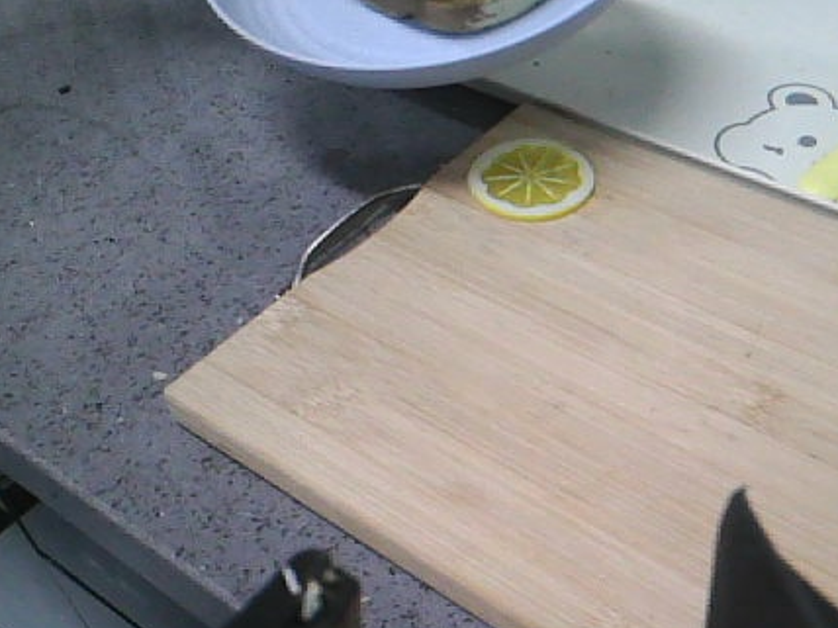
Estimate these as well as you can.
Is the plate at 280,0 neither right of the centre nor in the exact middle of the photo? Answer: Yes.
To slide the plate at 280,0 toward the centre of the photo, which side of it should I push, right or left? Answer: Left.
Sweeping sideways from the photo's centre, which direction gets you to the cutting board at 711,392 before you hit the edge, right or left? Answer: Right.
